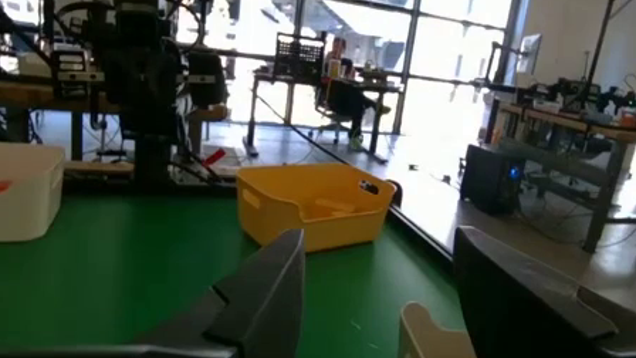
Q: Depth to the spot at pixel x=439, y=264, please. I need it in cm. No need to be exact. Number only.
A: 60
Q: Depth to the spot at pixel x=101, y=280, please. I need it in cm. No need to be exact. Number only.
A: 47
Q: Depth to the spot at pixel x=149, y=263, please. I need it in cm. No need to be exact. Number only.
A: 52
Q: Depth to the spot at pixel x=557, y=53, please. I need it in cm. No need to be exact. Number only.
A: 458
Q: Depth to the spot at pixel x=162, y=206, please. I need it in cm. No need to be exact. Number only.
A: 69
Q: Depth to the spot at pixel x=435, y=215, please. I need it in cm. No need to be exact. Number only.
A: 318
